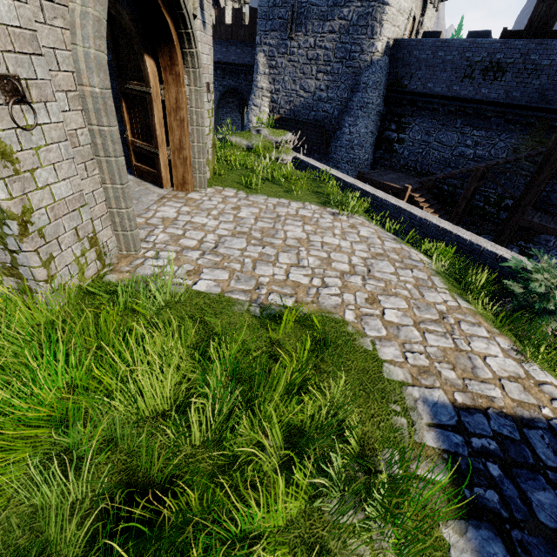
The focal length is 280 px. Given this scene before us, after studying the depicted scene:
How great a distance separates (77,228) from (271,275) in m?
2.67

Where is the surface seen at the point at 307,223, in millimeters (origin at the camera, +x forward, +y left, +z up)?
(6355, -665, 1261)

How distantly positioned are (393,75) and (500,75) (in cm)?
597

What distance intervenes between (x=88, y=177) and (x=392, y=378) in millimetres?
4450

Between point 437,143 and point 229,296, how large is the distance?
1987 cm

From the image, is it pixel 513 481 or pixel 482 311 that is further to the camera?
pixel 482 311

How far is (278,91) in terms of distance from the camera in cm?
2144

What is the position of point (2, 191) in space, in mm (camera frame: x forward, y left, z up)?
(2547, 2527, 792)

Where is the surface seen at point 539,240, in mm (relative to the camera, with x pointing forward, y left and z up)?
(15938, -14917, 2167)

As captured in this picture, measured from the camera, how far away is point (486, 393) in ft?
10.1

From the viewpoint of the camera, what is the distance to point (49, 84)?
110 inches

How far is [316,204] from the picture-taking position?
24.4 ft

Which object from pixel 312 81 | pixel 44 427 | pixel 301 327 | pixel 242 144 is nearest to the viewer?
pixel 44 427

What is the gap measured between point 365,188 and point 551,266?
5859mm

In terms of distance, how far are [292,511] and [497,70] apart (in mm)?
21022

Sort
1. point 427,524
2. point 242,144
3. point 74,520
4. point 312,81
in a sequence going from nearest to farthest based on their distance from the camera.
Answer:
point 74,520, point 427,524, point 242,144, point 312,81

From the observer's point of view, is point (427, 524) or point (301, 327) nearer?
point (427, 524)

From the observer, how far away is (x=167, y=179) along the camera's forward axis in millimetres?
6891

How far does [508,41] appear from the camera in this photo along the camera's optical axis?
45.6 feet

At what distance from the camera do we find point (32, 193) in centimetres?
281

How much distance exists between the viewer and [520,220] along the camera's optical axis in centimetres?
1349

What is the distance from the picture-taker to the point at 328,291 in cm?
433

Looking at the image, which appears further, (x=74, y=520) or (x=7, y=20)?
(x=7, y=20)
